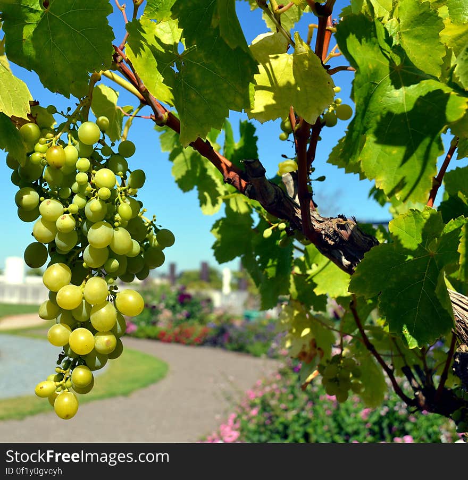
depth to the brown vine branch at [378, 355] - 26.5 inches
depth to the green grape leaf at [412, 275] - 20.6 inches
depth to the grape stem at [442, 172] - 22.5 inches
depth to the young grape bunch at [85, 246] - 20.0 inches
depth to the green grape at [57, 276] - 19.2 inches
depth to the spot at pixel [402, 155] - 19.0 inches
